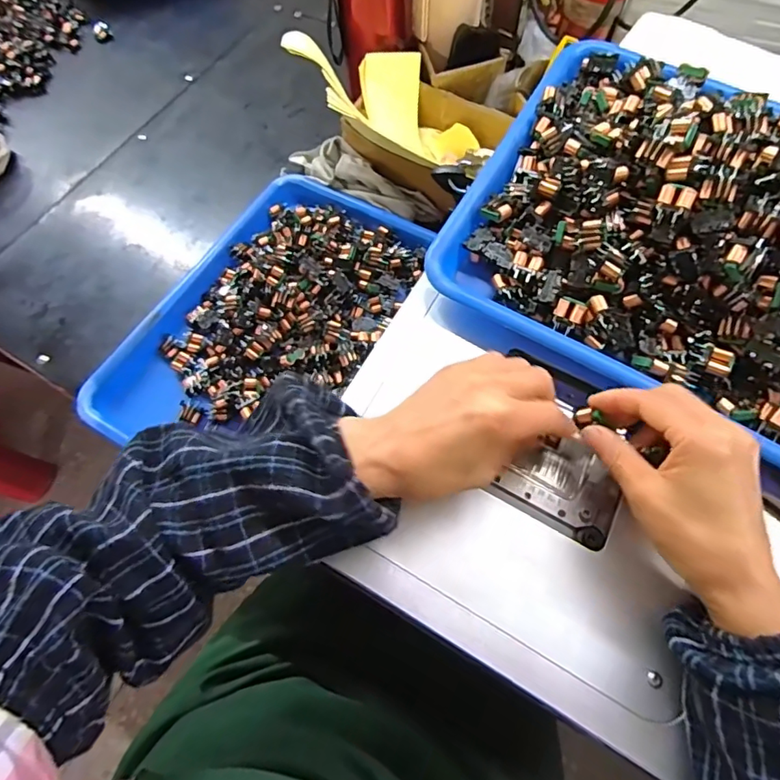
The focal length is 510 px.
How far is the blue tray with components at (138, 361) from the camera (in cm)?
49.4
